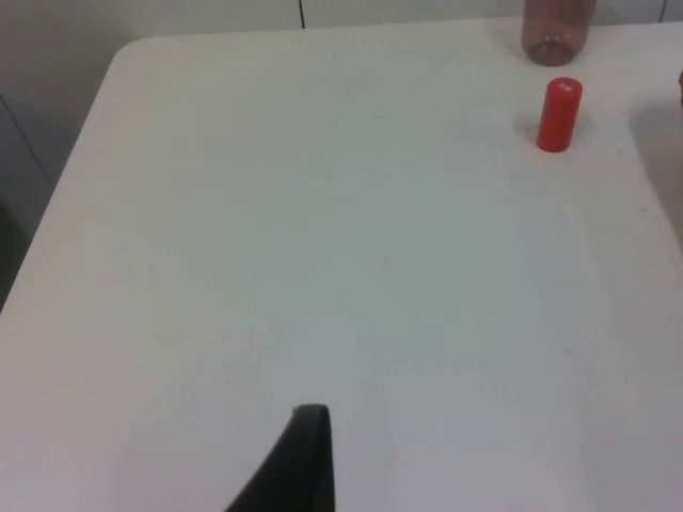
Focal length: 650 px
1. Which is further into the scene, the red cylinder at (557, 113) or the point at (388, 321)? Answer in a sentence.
Between the red cylinder at (557, 113) and the point at (388, 321), the greater distance from the camera belongs to the red cylinder at (557, 113).
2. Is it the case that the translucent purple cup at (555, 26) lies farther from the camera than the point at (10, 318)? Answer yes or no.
Yes.
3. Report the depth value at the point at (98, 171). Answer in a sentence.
Measured from the camera, the point at (98, 171) is 62.0 centimeters away.
